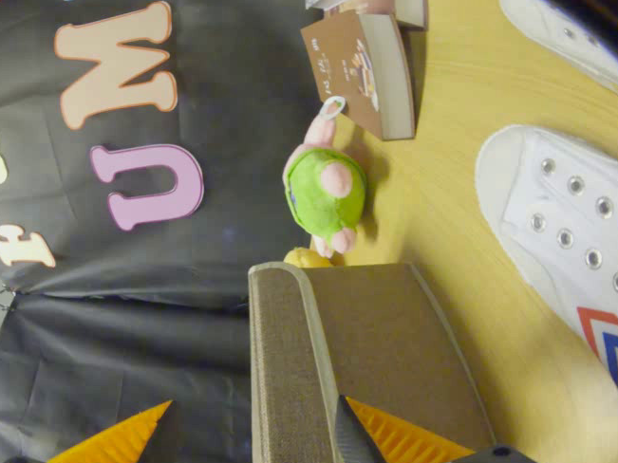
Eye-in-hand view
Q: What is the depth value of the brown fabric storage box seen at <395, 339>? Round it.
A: The camera is 9 in from the brown fabric storage box seen at <395, 339>.
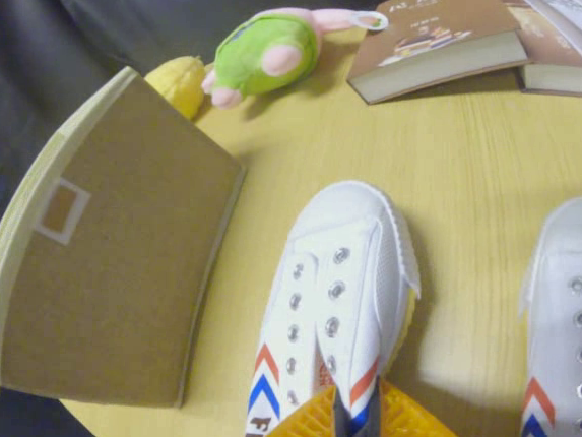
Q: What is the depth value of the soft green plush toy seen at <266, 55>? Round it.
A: The camera is 13 in from the soft green plush toy seen at <266, 55>.
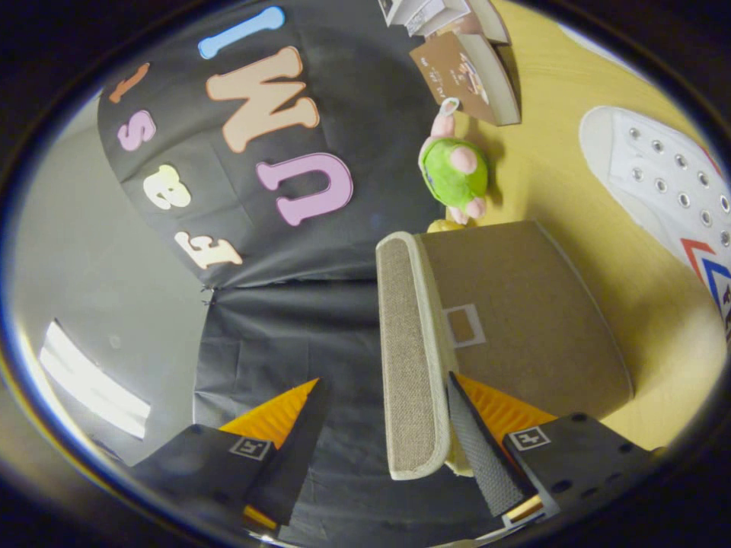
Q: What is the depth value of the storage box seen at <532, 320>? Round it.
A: The camera is 7 in from the storage box seen at <532, 320>.
